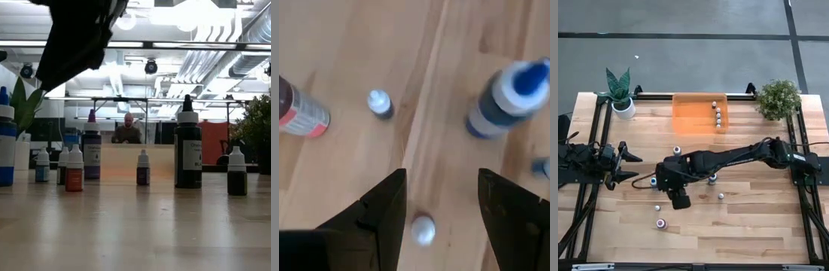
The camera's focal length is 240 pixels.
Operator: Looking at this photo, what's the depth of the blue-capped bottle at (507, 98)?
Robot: The camera is separated from the blue-capped bottle at (507, 98) by 13.1cm.
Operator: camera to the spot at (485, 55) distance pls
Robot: Looking through the camera, the spot at (485, 55) is about 23.3cm away.
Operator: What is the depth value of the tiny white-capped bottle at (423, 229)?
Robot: Along the camera's viewing axis, the tiny white-capped bottle at (423, 229) is 17.9cm out.
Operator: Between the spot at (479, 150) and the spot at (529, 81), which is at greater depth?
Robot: In this photo, of the spot at (479, 150) and the spot at (529, 81), the more distant one is the spot at (479, 150).
